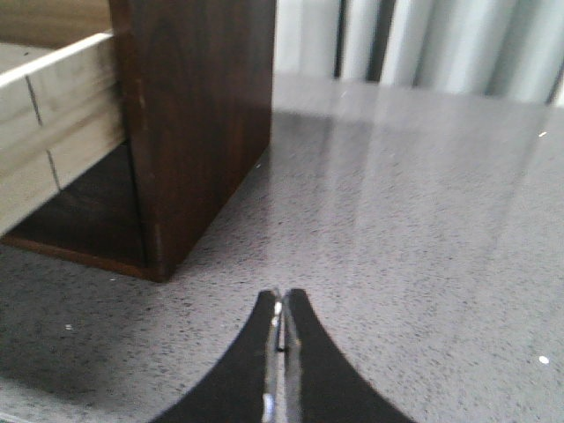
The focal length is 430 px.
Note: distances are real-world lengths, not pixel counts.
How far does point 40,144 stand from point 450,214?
340 mm

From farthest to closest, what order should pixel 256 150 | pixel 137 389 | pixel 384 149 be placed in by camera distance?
pixel 384 149 → pixel 256 150 → pixel 137 389

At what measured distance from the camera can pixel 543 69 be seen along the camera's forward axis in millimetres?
641

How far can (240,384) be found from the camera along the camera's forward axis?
0.232 ft

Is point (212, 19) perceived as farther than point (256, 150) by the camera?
No

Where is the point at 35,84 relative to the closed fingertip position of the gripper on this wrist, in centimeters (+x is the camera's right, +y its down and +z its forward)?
(-10.9, -8.3, 7.1)

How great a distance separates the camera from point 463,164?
1.618 feet

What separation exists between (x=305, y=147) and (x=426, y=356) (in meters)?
0.296

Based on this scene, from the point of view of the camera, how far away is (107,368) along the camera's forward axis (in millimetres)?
259

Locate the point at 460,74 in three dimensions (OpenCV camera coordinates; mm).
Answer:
(272, -198, 675)

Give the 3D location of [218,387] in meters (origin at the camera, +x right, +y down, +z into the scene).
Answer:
(-0.011, 0.030, 0.070)

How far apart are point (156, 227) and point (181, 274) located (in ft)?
0.180

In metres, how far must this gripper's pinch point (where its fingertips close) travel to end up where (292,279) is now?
0.212

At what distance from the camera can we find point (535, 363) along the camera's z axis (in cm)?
27.3

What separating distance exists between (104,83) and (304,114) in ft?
1.281

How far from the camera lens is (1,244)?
1.131 ft

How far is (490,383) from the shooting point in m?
0.260

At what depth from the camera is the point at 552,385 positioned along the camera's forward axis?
0.260 meters

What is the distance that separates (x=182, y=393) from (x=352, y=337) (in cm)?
11.1

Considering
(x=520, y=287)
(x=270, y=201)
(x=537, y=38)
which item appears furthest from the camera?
(x=537, y=38)

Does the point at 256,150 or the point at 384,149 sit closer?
the point at 256,150

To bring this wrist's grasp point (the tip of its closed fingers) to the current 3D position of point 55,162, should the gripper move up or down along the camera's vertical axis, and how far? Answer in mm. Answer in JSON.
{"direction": "up", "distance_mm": 51}

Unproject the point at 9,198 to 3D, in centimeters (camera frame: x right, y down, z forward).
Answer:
(-11.9, -0.2, 18.8)

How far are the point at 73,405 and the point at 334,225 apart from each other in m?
0.236

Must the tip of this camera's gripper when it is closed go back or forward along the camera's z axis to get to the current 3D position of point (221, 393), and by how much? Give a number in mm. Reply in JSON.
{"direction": "back", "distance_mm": 49}

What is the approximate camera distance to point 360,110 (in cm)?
61.3

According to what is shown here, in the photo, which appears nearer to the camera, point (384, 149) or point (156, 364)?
point (156, 364)
